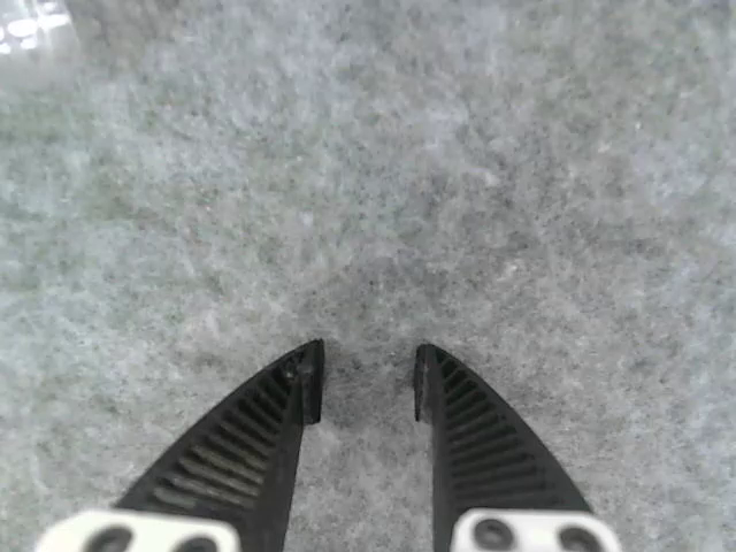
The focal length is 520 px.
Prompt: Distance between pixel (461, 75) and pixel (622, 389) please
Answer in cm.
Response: 8.6 cm.

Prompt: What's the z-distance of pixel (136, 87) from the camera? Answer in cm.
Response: 10.9 cm.

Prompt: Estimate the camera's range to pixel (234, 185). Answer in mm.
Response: 114 mm.

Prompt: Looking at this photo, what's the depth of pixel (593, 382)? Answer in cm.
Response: 13.0 cm.

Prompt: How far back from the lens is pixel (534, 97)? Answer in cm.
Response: 11.4 cm.

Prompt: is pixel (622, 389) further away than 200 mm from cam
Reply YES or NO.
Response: NO.

